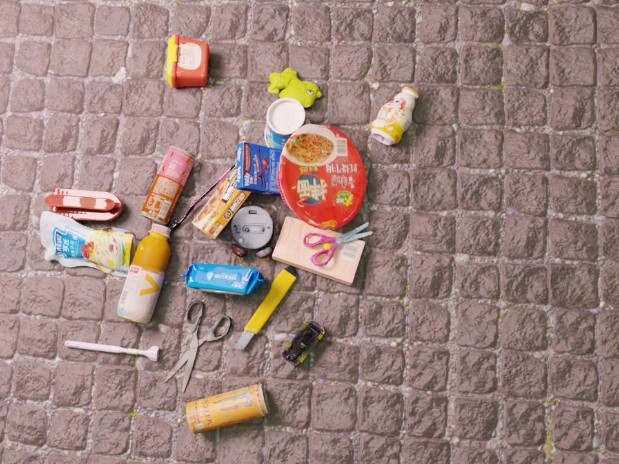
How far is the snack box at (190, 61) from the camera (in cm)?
117.2
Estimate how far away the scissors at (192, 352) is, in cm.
112.7
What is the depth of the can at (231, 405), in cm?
107.8
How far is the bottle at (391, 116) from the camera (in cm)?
111.8
